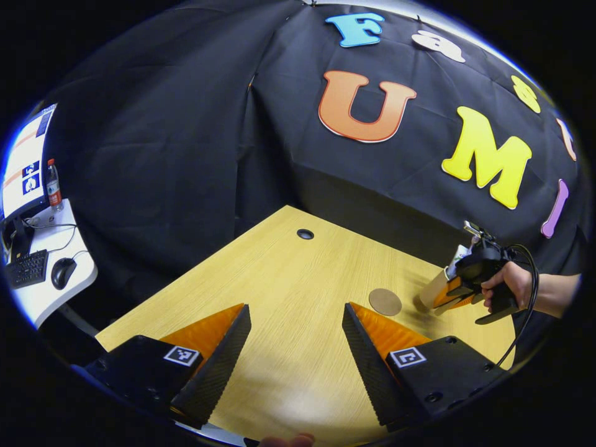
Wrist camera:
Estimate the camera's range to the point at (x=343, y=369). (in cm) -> 22.4 centimeters.
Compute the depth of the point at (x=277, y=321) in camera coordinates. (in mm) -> That's 291 millimeters.
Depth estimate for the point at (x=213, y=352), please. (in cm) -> Roughly 7.5 centimeters from the viewpoint.
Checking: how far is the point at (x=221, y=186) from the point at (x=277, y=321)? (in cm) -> It's about 52.1 centimeters.
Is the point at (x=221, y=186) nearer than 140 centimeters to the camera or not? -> Yes
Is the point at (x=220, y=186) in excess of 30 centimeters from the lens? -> Yes
